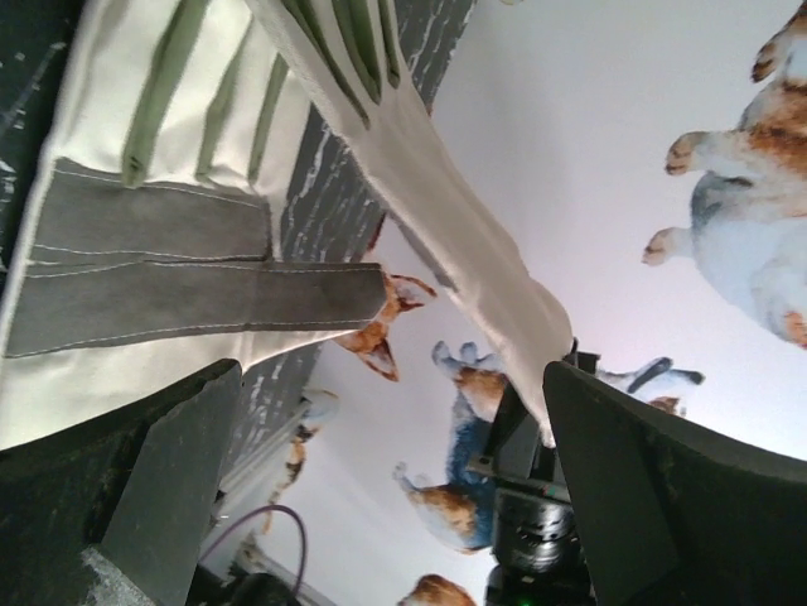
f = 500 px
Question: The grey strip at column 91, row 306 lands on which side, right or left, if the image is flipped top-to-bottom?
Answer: Left

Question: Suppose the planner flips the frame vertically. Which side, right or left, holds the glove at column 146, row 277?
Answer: Left

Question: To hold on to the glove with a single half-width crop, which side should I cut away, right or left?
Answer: Right

